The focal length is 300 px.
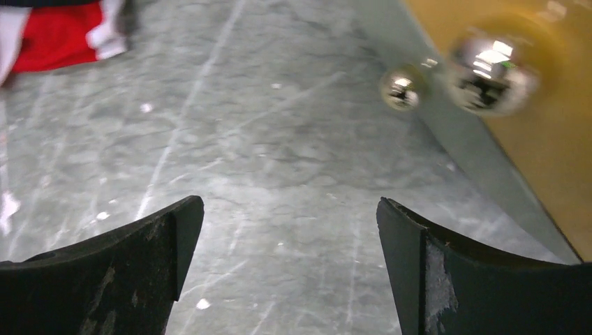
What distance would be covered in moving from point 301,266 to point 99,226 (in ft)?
0.542

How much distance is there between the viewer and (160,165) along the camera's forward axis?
0.749 ft

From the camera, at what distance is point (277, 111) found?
21.5cm

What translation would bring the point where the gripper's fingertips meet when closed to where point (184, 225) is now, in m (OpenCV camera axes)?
(-0.044, 0.007, -0.020)

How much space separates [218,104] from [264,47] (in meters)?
0.051

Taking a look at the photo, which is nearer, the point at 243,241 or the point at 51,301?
the point at 51,301

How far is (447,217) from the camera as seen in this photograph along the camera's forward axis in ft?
0.710

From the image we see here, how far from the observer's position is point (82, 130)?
0.229m

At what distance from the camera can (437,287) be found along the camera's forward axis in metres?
0.084

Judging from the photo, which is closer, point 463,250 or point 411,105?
point 463,250

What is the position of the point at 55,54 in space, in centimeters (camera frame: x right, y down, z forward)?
(-17.6, -8.0, 21.4)

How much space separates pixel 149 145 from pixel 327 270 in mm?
164

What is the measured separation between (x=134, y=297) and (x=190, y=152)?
0.483 feet

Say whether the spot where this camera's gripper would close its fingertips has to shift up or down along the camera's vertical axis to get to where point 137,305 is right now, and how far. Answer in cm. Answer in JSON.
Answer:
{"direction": "down", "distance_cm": 2.4}

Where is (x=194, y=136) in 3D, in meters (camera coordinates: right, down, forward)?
(-0.079, -0.022, 0.223)

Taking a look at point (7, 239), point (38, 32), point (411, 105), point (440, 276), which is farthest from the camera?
point (7, 239)

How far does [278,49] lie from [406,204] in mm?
141

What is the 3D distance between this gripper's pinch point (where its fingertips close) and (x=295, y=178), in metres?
0.073

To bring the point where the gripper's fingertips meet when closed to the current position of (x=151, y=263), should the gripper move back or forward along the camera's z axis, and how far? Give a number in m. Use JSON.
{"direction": "back", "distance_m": 0.049}

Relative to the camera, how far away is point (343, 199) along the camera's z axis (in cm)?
22.1

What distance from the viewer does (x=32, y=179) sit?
239 mm

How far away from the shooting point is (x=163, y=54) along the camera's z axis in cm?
21.5

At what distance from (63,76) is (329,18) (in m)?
0.201

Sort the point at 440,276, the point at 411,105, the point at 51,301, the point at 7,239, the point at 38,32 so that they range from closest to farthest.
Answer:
the point at 51,301
the point at 440,276
the point at 411,105
the point at 38,32
the point at 7,239

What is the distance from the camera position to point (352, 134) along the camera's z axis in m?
0.213

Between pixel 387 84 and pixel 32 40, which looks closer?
pixel 387 84

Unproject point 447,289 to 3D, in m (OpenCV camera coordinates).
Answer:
(0.038, 0.032, 0.078)
